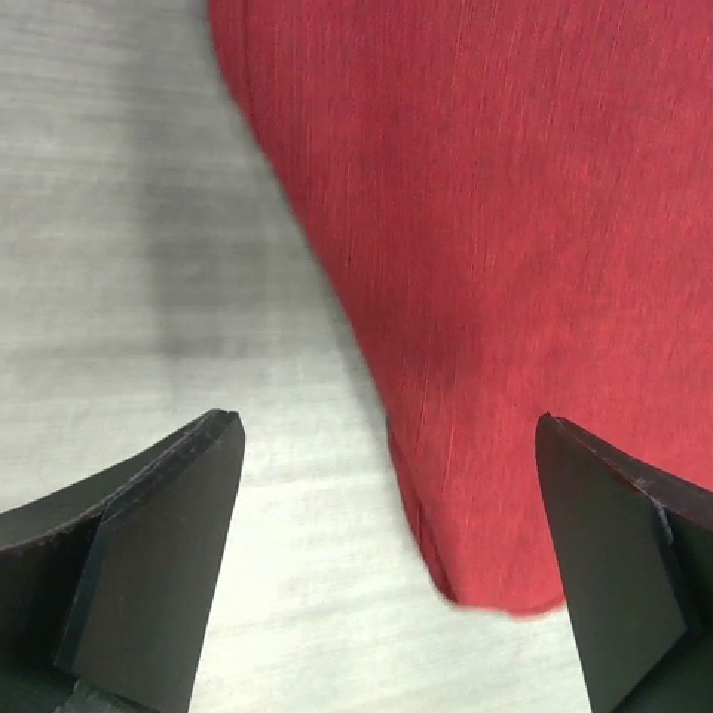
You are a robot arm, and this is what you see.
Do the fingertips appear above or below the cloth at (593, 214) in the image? In the image, the fingertips are below the cloth at (593, 214).
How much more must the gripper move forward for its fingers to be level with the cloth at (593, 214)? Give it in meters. It's 0.084 m.
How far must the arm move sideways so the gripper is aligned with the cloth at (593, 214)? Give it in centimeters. It's 7.0 cm to the right.
